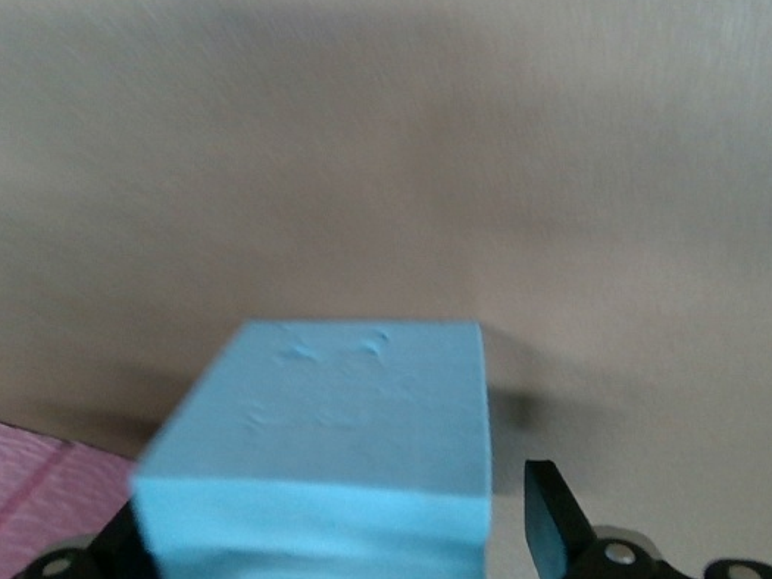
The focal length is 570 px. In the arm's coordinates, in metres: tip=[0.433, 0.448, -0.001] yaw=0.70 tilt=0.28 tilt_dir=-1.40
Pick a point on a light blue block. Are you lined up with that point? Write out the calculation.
Light blue block: at (325, 478)
Spot straight below the gripper: (357, 472)
Offset right in the image: about 0.006 m (measured in the arm's xy plane; from this camera angle, the point appears left of the landing spot)
Offset up in the image: about 0.046 m
Image right, in the arm's axes = (cos(yaw), sin(yaw)) = (cos(0.70), sin(0.70)) = (0.765, 0.644)
Image up, in the arm's axes = (-sin(yaw), cos(yaw)) = (-0.644, 0.765)
Move = offset right * image right + offset up * image up = 0.006 * (0.765, 0.644) + 0.046 * (-0.644, 0.765) = (-0.025, 0.039) m
New position = tip + move = (0.433, 0.448) + (-0.025, 0.039) = (0.408, 0.487) m
Length of the move = sqrt((-0.025)^2 + 0.039^2) = 0.046 m
Lined up (within 0.02 m)? 0.046 >= 0.02, so no
